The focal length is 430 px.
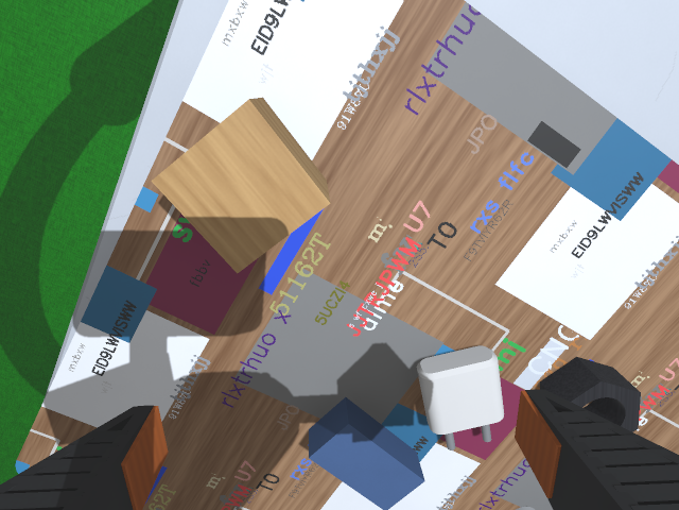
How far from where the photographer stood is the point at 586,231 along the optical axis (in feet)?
0.646

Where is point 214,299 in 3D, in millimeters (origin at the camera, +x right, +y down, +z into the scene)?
(-57, 20, 198)

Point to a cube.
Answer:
(245, 184)

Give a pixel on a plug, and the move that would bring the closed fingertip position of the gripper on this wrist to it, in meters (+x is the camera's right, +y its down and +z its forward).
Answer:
[462, 392], offset (0.057, 0.021, 0.090)

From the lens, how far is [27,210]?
0.853m

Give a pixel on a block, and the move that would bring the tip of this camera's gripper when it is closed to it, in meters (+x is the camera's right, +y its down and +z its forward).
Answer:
(364, 455), offset (0.012, 0.053, 0.097)

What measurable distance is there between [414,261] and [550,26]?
0.350 feet

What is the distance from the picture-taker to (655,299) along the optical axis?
21.2 centimetres

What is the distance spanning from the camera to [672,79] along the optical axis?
0.177 metres

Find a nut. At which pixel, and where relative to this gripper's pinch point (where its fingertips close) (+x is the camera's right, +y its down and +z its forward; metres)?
(595, 384), offset (0.119, 0.017, 0.089)

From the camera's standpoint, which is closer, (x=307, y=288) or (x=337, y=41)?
(x=337, y=41)

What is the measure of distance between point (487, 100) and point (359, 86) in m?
0.052

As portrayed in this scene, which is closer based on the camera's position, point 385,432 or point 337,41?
point 337,41

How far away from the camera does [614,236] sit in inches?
7.82

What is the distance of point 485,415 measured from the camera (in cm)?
21.0

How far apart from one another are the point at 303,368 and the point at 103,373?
95 mm

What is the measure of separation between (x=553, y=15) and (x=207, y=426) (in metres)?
0.240

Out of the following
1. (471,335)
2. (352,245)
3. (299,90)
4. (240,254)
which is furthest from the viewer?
(471,335)

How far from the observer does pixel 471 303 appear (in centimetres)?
20.6

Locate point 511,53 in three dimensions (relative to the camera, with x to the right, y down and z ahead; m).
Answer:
(0.067, -0.078, 0.169)

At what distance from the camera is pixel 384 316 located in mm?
206
